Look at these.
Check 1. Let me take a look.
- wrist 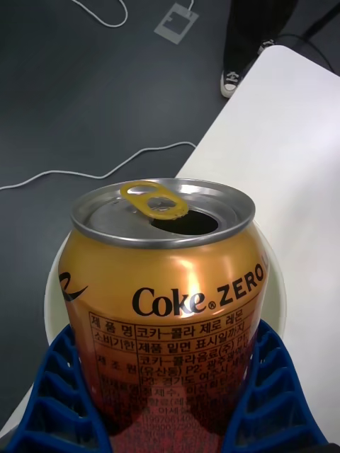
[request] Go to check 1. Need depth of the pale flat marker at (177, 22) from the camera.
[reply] 5.0 feet or so.
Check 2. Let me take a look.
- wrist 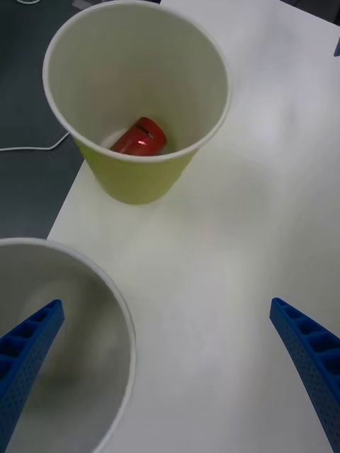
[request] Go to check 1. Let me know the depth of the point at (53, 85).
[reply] I'd say 4.6 feet.
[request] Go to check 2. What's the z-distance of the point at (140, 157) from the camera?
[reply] Around 0.9 feet.
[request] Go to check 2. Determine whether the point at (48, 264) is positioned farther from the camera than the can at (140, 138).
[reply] No
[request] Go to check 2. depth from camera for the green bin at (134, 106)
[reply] Estimated at 1.6 feet.
